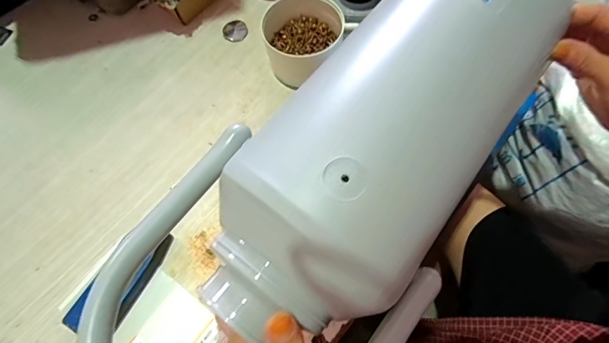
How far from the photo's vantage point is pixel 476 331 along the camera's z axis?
55.7 centimetres

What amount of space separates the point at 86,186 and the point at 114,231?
0.091 metres

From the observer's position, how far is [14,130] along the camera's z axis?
0.549m

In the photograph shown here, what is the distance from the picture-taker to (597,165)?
520mm

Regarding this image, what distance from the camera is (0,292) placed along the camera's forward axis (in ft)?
1.532

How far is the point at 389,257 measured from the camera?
0.222 metres

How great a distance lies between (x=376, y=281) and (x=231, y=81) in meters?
0.423

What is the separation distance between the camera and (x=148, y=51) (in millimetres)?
590

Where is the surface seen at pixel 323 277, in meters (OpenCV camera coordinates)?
(0.011, 0.060, 0.212)

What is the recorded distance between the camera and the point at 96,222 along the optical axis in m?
0.488

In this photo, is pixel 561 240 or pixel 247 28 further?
pixel 561 240

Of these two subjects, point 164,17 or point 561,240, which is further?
point 561,240

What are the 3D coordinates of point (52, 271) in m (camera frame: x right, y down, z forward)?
(-0.316, 0.126, 0.467)

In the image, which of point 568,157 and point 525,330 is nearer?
point 525,330

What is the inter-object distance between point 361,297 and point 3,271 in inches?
19.25

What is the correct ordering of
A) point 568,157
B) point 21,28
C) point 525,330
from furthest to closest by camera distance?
point 21,28, point 568,157, point 525,330

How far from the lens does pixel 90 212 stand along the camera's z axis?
0.496 meters

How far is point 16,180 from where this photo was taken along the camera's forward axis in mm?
520

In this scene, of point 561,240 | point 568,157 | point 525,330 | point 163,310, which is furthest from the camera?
point 561,240

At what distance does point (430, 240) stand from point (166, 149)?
1.296 ft

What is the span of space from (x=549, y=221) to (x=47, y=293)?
29.85 inches

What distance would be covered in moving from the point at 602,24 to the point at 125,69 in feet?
1.948

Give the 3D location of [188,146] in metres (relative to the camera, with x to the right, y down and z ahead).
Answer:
(-0.162, -0.035, 0.520)
